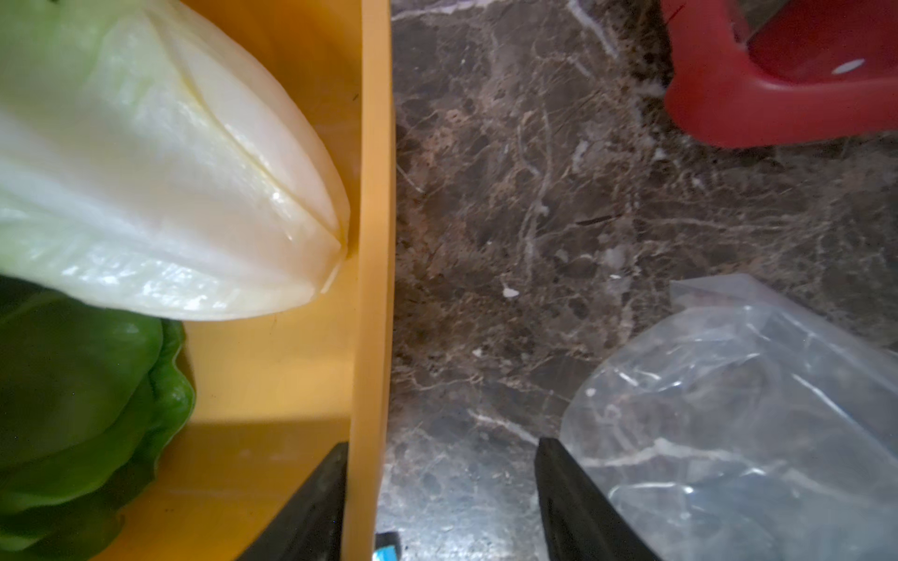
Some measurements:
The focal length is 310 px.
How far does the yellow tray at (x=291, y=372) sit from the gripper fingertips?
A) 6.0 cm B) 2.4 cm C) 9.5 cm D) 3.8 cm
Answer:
C) 9.5 cm
